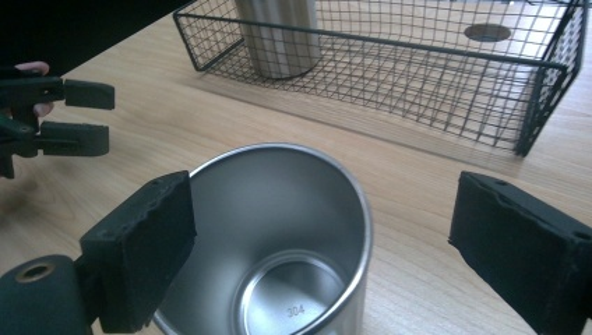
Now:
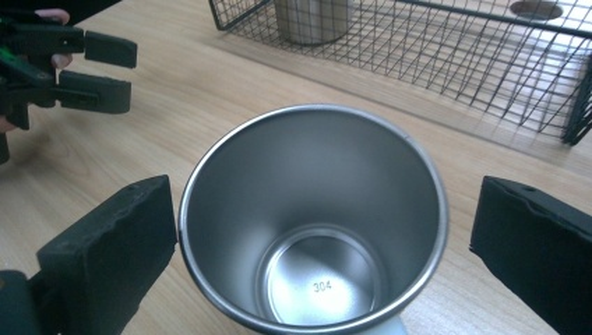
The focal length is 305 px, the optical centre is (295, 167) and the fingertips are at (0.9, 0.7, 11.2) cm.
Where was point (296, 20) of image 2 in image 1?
[265, 59]
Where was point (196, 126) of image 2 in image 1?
[175, 164]
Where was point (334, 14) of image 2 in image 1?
[298, 52]
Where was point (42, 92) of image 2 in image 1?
[25, 144]
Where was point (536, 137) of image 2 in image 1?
[492, 151]
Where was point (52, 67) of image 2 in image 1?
[34, 117]
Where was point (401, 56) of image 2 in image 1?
[365, 85]
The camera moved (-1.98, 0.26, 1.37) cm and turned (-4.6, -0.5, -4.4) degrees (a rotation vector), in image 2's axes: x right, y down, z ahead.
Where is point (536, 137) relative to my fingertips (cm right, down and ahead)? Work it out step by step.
Match in image 1: (492, 151)
Lens distortion: small
Corrected for the turn = (492, 151) rotated by (4.6, 0.5, 4.4) degrees = (498, 142)
Shift in x = 498 − 536 = -38 px
Pixels from centre = 498 − 295 = 203 px
Depth = (focal length × move right − pixels from centre × move ahead) / shift = (305 × (-1.98) − 203 × 1.37) / (-38) = (-603.9 − 278.11) / (-38) = -882.01 / (-38) = 23.2 cm
Right of the camera ≈ 18.6 cm
Down from the camera ≈ -2.3 cm
From the fingertips = (right, down, depth) − fingertips = (18.6, -2.3, 23.2) − (0.9, 0.7, 11.2) = (17.7, -3.0, 12.0) cm
Between the fingers? no
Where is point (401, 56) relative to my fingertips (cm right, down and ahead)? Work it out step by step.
Match in image 1: (365, 85)
Lens distortion: small
Corrected for the turn = (365, 85) rotated by (4.6, 0.5, 4.4) degrees = (377, 64)
Shift in x = 377 − 401 = -24 px
Pixels from centre = 377 − 295 = 82 px
Depth = (focal length × move right − pixels from centre × move ahead) / shift = (305 × (-1.98) − 82 × 1.37) / (-24) = (-603.9 − 112.34) / (-24) = -716.24 / (-24) = 29.8 cm
Right of the camera = (x − centre x) × depth / focal length = (401 − 295) × 29.8 / 305 = 10.4 cm
Down from the camera = (y − centre y) × depth / focal length = (56 − 167) × 29.8 / 305 = -10.8 cm
From the fingertips = (right, down, depth) − fingertips = (10.4, -10.8, 29.8) − (0.9, 0.7, 11.2) = (9.5, -11.5, 18.6) cm
Between the fingers? no
